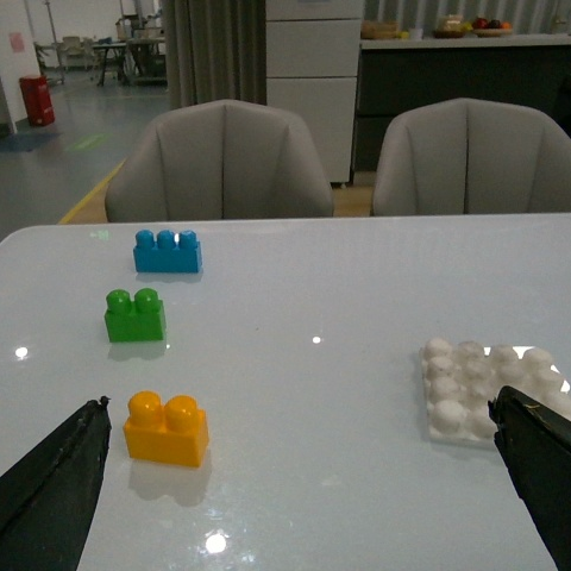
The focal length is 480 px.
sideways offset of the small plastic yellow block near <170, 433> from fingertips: 7.0 centimetres to the left
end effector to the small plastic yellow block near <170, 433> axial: 19.8 centimetres
